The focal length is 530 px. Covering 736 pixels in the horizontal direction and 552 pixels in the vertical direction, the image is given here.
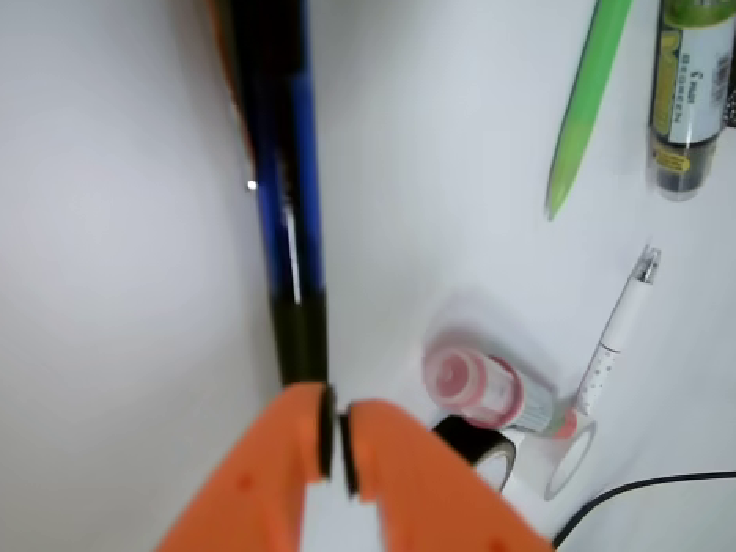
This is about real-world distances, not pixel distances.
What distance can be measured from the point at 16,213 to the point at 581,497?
452 mm

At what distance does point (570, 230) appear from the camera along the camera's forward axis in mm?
185

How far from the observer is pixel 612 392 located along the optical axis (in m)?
0.339

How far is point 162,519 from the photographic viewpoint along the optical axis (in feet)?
0.361

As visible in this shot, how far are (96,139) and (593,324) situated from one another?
0.767 ft

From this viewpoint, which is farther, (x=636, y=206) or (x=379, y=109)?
(x=636, y=206)

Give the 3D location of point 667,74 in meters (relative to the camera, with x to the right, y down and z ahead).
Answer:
(0.097, -0.065, 0.168)

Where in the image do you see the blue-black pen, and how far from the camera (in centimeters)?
(285, 115), 8.1 centimeters

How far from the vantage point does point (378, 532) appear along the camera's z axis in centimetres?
18.4

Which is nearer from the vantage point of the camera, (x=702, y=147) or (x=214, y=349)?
(x=214, y=349)

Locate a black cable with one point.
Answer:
(722,475)

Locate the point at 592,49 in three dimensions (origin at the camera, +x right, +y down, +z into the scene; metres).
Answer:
(0.059, -0.060, 0.138)

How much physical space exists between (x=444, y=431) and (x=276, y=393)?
0.267 feet

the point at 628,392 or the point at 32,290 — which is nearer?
the point at 32,290

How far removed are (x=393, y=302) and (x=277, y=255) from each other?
0.046 meters

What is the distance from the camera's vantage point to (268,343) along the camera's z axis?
10.8cm

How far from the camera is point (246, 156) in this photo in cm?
8.4

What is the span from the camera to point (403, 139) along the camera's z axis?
0.359 ft

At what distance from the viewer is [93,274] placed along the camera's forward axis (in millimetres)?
79
